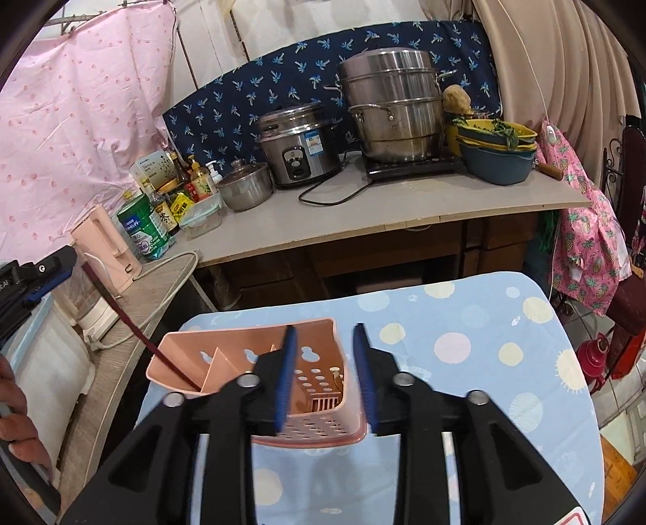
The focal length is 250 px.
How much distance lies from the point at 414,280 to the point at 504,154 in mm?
669

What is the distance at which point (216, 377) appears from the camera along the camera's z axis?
208 mm

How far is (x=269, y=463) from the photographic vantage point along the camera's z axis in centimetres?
22.0

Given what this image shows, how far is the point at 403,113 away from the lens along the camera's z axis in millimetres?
511

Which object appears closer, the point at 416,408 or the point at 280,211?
the point at 416,408

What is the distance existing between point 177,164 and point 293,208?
62.7 centimetres

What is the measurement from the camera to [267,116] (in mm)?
652

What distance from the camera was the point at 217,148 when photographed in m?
0.981

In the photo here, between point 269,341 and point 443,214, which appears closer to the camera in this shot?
point 269,341

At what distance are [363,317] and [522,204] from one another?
0.449m

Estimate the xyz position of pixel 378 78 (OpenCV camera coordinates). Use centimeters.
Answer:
(12.9, -47.1, 46.6)

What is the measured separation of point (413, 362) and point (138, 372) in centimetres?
50.5

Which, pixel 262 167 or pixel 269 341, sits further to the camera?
pixel 262 167

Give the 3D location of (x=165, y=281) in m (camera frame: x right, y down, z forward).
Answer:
(-0.372, 0.024, 0.497)

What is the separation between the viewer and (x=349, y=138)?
0.929 meters

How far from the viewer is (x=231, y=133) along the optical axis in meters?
0.928

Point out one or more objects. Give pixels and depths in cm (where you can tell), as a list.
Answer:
- blue dotted tablecloth (464, 347): 27.0 cm
- dark red chopstick (131, 324)
- pink perforated utensil holder (250, 363)

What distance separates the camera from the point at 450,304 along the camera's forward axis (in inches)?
12.91
